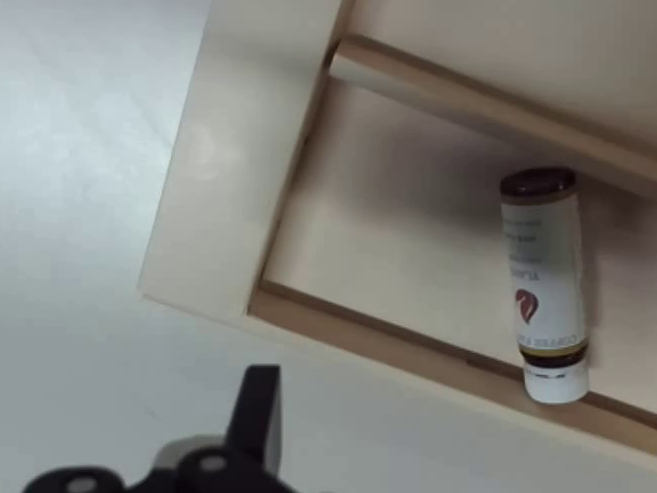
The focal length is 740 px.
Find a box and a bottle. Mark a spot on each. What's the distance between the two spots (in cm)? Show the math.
Box: at (214, 210), depth ~ 23.5 cm
Bottle: at (546, 270), depth ~ 24.0 cm
Gap across the image ~ 10.9 cm
Depth gap = 24.0 - 23.5 = 0.5 cm
Straight-line distance = sqrt(gap across the image**2 + depth gap**2) = sqrt(10.9**2 + 0.5**2) = 10.9 cm
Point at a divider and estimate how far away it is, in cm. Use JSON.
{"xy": [602, 152], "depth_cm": 23.2}
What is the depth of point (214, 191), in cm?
23.3
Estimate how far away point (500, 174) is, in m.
0.247
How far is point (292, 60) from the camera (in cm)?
21.8
